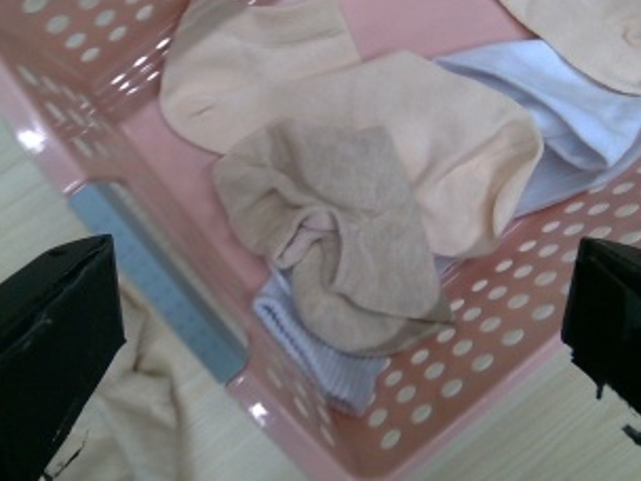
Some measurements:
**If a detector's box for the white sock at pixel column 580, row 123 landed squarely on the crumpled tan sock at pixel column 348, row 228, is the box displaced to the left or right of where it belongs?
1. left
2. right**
1. left

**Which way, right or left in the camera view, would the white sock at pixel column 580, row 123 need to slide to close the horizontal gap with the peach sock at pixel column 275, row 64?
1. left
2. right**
1. left

